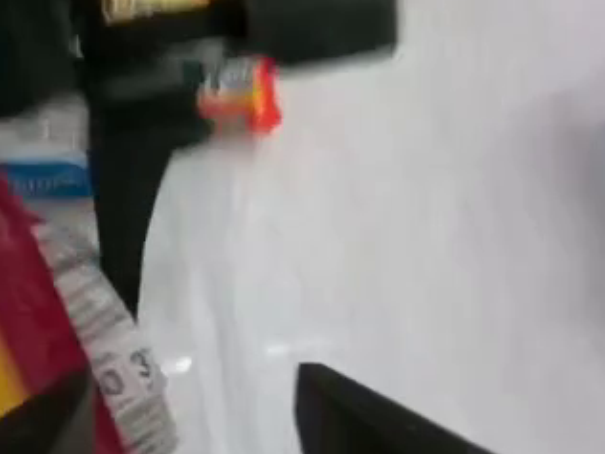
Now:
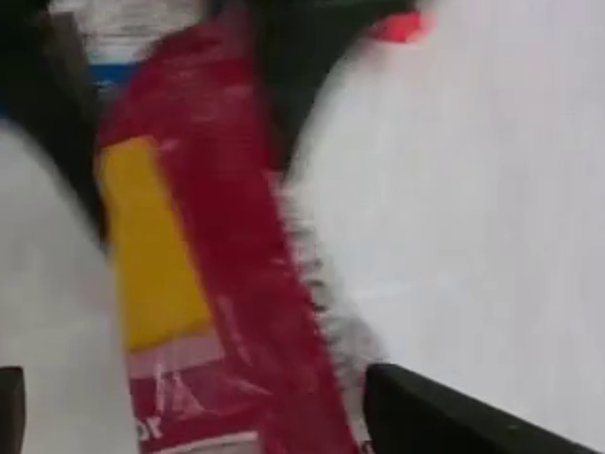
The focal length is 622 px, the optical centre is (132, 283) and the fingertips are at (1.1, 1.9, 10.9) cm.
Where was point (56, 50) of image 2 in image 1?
out of view
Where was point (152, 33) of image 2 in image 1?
[57, 138]
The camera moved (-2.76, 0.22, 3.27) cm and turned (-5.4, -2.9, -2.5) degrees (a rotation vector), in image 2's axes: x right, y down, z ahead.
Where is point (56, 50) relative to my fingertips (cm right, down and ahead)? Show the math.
Same point in image 1: out of view, so can't triangulate
Depth by eye ≈ 12.6 cm
Right of the camera = (x - centre x) × depth / focal length = (56 - 132) × 12.6 / 622 = -1.5 cm
Down from the camera = (y - centre y) × depth / focal length = (50 - 283) × 12.6 / 622 = -4.7 cm
Offset = (right, down, depth) - fingertips = (-1.5, -4.7, 12.6) - (1.1, 1.9, 10.9) = (-2.6, -6.6, 1.7) cm
Between the fingers? no
